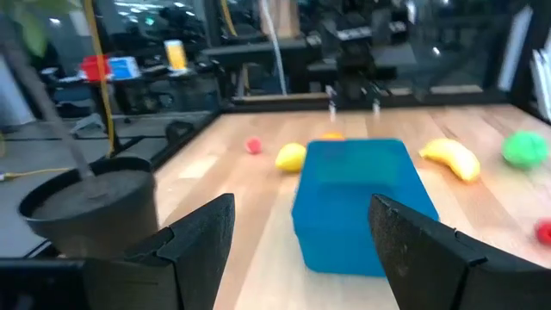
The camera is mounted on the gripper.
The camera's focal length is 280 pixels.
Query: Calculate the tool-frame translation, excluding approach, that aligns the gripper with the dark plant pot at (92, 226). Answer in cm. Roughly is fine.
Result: left by 17 centimetres, down by 9 centimetres
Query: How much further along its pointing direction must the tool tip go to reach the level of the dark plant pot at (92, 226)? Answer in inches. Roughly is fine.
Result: around 4 inches
